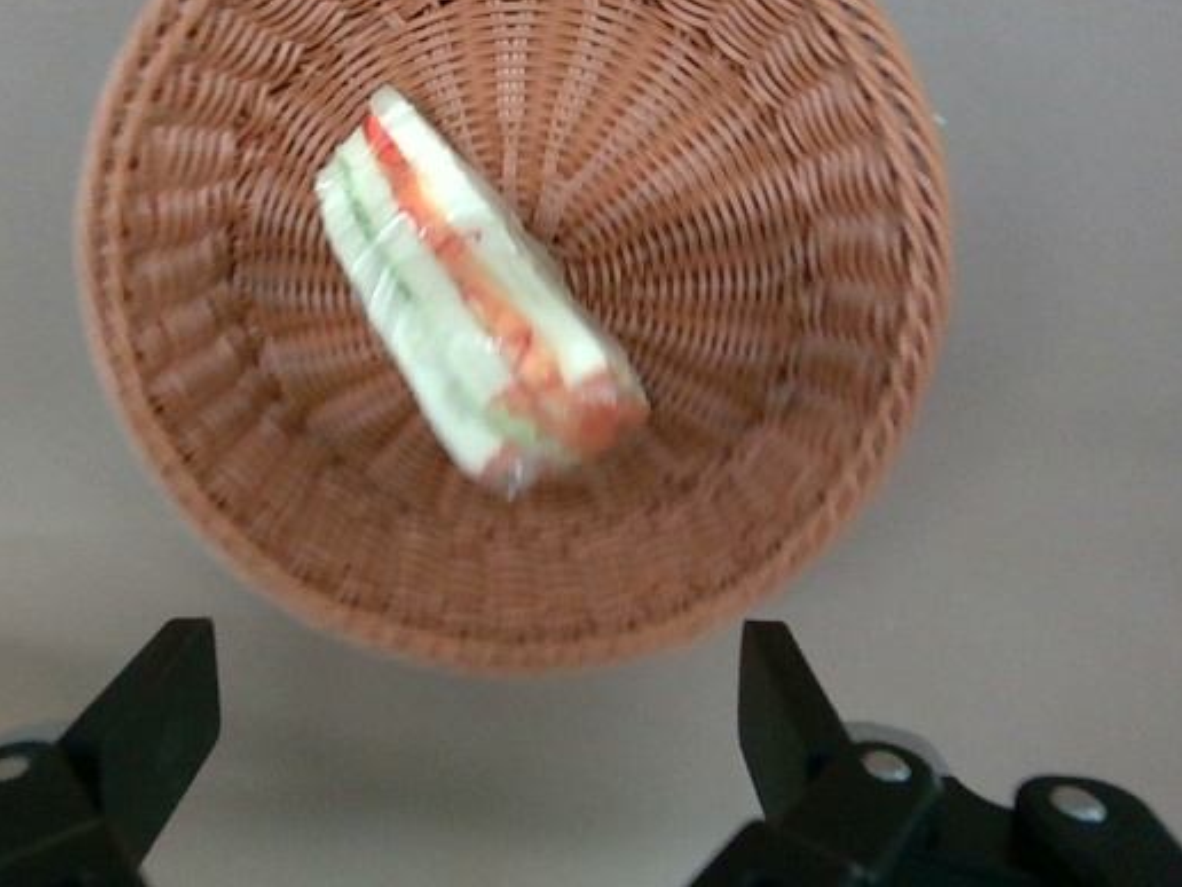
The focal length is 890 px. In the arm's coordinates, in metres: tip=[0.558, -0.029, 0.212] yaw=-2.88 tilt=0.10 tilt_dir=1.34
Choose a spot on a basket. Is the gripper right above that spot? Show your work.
Basket: at (729, 223)
Spot straight below the gripper: (517, 473)
Gap right in the picture ≈ 0.071 m
Gap up in the picture ≈ 0.052 m
Picture right, in the arm's axes = (cos(yaw), sin(yaw)) = (cos(-2.88), sin(-2.88)) = (-0.966, -0.259)
Picture up, in the arm's axes = (-sin(yaw), cos(yaw)) = (0.259, -0.966)
Move = gap right × picture right + gap up × picture up = 0.071 × (-0.966, -0.259) + 0.052 × (0.259, -0.966) = (-0.055, -0.069) m
New position = tip + move = (0.558, -0.029) + (-0.055, -0.069) = (0.503, -0.098) m
Distance to move = √((-0.055)² + (-0.069)²) = 0.088 m
Lined up (within 0.02 m)? 0.088 ≥ 0.02, so no
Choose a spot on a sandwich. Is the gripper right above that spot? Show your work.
Sandwich: at (475, 294)
Spot straight below the gripper: (517, 473)
Gap right in the picture ≈ -0.013 m
Gap up in the picture ≈ 0.044 m
Picture right, in the arm's axes = (cos(yaw), sin(yaw)) = (cos(-2.88), sin(-2.88)) = (-0.966, -0.259)
Picture up, in the arm's axes = (-sin(yaw), cos(yaw)) = (0.259, -0.966)
Move = gap right × picture right + gap up × picture up = -0.013 × (-0.966, -0.259) + 0.044 × (0.259, -0.966) = (0.024, -0.039) m
New position = tip + move = (0.558, -0.029) + (0.024, -0.039) = (0.582, -0.068) m
Distance to move = √(0.024² + (-0.039)²) = 0.046 m
Lined up (within 0.02 m)? 0.046 ≥ 0.02, so no
